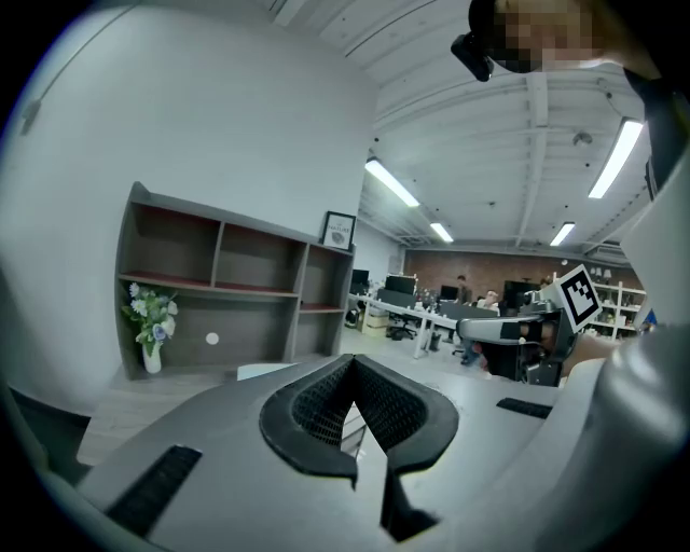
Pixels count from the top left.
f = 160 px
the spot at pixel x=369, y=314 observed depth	3.30m
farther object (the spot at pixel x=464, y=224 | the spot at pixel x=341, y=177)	The spot at pixel x=464, y=224
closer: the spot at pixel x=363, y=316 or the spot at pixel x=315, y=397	The spot at pixel x=315, y=397
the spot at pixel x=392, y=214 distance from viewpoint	3.68m
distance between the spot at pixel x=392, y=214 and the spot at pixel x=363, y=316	2.46m
